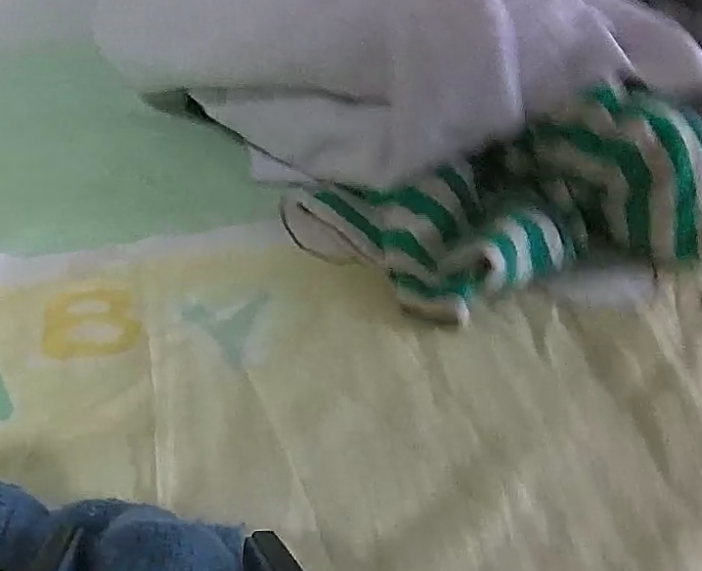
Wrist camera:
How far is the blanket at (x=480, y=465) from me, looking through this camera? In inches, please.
8.5
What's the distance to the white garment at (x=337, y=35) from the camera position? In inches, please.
11.0
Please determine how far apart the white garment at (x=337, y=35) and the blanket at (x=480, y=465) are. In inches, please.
6.4
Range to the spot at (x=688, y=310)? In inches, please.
11.0
